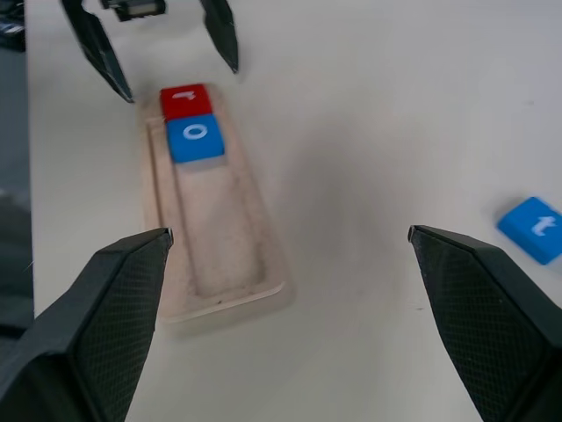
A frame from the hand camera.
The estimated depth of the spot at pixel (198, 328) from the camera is 0.16 m.
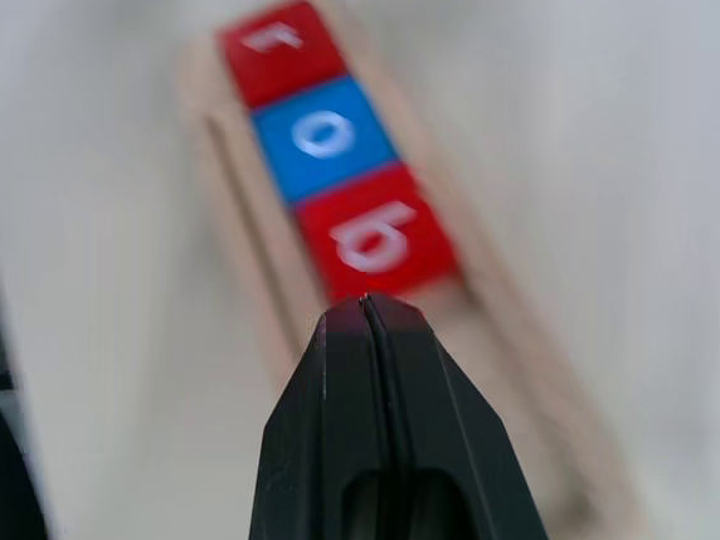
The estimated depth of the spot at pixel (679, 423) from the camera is 0.11 m.
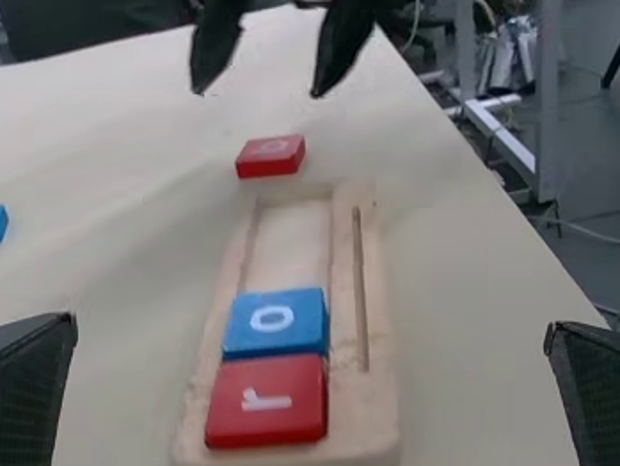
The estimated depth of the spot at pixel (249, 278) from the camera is 0.25 m.
